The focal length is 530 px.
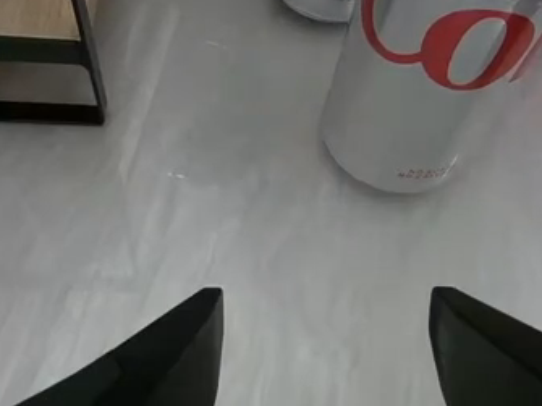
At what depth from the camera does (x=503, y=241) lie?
22.7 cm

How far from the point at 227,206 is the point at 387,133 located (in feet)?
0.235

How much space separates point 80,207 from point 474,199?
0.171 m

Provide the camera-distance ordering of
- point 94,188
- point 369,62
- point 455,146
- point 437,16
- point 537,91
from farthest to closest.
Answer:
point 537,91, point 94,188, point 455,146, point 369,62, point 437,16

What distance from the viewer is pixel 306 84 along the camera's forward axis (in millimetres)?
260

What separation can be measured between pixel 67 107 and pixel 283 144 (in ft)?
0.310

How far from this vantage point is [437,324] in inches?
3.95

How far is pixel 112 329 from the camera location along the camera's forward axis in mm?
185

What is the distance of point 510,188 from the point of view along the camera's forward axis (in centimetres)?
24.3

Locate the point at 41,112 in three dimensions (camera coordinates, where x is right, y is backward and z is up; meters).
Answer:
(-0.097, -0.223, 0.038)

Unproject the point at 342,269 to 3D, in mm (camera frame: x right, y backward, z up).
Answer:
(28, -210, -27)

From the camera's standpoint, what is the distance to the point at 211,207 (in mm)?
217

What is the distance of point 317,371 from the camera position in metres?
0.187

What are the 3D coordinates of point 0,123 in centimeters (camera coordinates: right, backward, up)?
(-11.5, -22.4, 3.4)

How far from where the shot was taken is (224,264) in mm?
204

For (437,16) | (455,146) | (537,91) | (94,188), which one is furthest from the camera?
(537,91)

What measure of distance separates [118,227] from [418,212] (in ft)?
0.415

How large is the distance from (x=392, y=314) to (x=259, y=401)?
6.2cm

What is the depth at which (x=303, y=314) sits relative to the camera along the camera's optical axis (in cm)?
19.7

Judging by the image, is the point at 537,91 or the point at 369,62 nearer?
the point at 369,62

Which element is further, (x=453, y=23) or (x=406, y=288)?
(x=406, y=288)

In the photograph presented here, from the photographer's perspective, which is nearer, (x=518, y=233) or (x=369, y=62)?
(x=369, y=62)

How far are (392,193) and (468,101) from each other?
0.227ft
